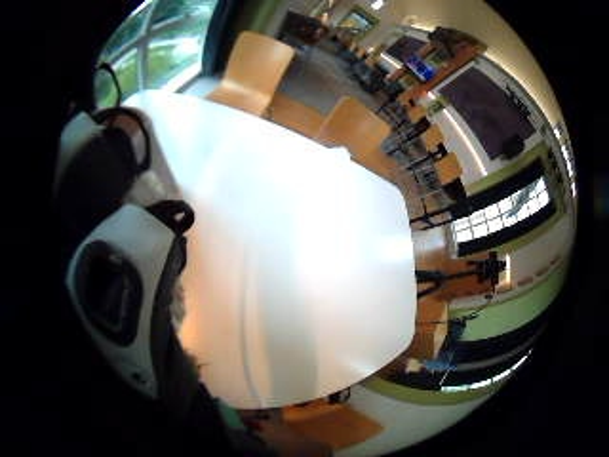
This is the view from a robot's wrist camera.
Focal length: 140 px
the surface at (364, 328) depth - 31.6 centimetres
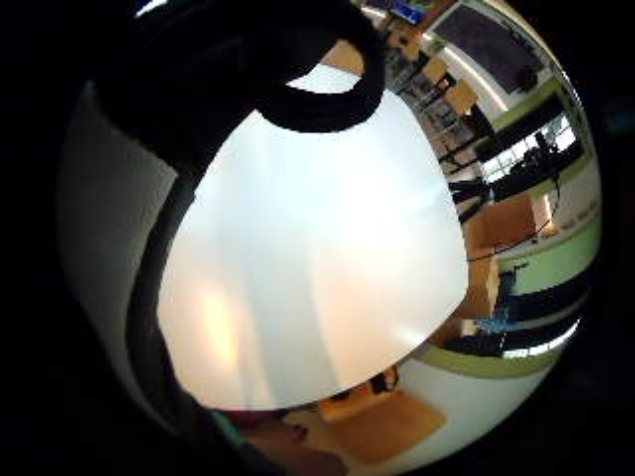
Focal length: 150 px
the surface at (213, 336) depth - 11.8 centimetres
